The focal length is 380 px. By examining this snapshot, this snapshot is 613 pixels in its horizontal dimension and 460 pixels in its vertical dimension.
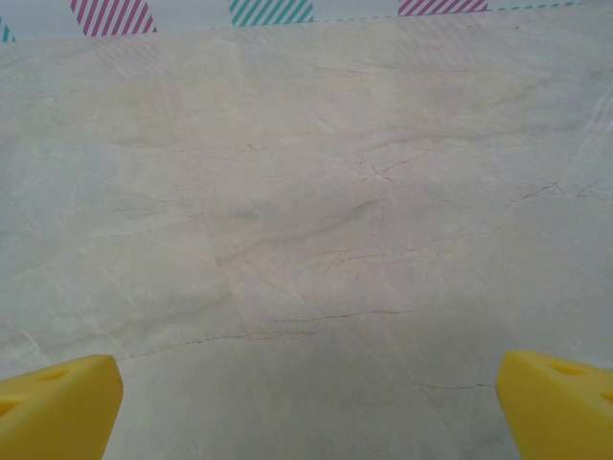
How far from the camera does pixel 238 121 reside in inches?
10.98

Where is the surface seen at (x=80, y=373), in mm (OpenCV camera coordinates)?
(-48, 30, 80)

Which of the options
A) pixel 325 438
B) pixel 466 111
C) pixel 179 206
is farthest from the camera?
pixel 466 111

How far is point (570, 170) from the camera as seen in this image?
21.9 cm

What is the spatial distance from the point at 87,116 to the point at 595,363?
0.361m

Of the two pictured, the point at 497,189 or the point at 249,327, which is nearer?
the point at 249,327

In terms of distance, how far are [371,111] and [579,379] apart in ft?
0.754

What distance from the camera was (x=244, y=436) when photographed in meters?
0.146

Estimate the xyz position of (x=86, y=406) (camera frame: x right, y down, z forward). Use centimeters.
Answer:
(-4.7, 3.8, 8.1)

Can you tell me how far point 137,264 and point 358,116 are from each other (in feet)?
0.580

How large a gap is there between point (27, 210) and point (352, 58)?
0.270m

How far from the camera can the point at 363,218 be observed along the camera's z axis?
0.210m

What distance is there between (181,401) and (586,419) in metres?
0.141

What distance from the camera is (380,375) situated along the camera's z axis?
15.6 cm

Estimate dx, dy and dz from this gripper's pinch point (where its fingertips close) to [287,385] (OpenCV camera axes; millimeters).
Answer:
(-7, 29, 64)

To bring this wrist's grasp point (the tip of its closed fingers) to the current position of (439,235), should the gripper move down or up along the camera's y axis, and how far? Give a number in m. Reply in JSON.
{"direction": "up", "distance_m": 0.033}

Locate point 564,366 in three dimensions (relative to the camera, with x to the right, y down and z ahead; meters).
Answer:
(0.057, 0.029, 0.080)

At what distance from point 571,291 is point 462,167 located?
0.300 feet

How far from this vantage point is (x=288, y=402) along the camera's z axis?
6.03 inches

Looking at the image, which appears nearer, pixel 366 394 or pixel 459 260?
pixel 366 394

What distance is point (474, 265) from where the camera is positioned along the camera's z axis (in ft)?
0.607

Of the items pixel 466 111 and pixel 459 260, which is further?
pixel 466 111

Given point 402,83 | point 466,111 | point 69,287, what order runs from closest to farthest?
point 69,287 < point 466,111 < point 402,83

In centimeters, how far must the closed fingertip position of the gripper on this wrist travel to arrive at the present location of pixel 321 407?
6.8

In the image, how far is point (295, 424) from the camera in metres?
0.148

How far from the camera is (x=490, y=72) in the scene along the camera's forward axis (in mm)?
290

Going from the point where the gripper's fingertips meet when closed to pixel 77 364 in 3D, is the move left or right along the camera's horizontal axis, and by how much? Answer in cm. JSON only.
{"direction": "left", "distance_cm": 5.2}
